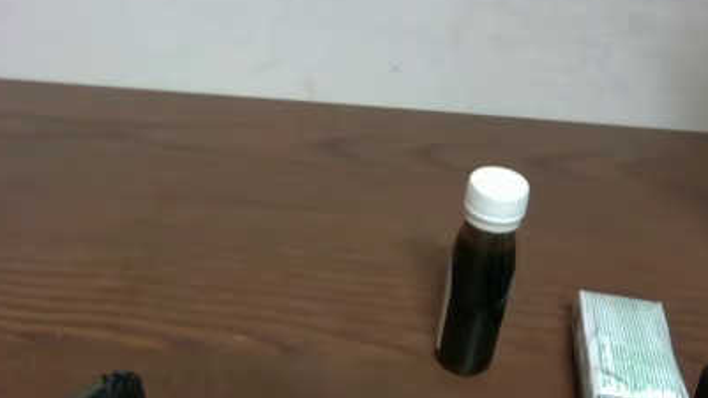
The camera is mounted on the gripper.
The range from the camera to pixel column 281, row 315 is 34.6 centimetres.
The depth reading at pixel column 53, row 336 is 32.8 centimetres.
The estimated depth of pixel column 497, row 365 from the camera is 31.6 centimetres.
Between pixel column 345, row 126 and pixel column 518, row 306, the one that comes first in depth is pixel column 518, row 306.
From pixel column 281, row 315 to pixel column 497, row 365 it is 12.8 centimetres.
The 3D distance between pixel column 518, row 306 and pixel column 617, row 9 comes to 35.0 centimetres.
